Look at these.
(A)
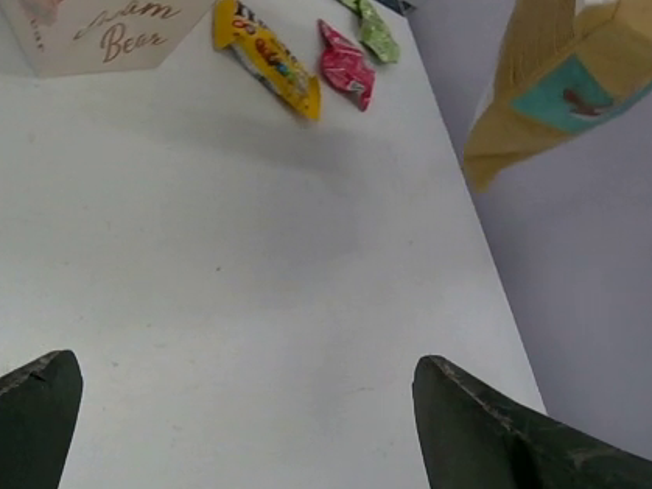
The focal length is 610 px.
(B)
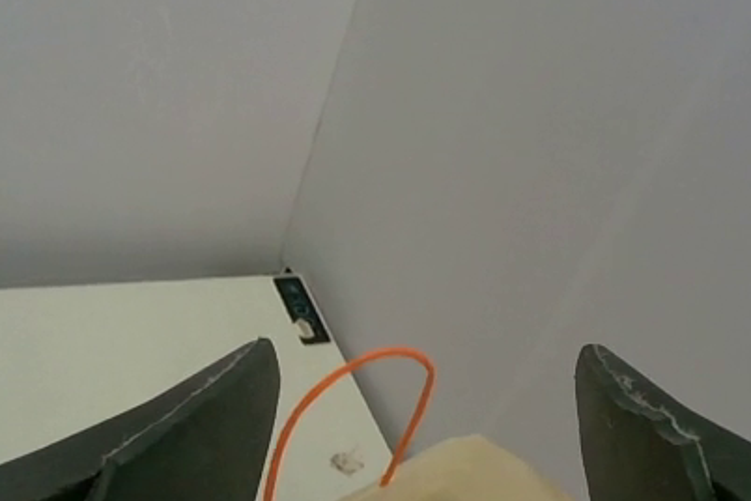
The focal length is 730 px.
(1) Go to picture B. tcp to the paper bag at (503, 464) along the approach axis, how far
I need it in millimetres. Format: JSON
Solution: {"value_mm": 95}
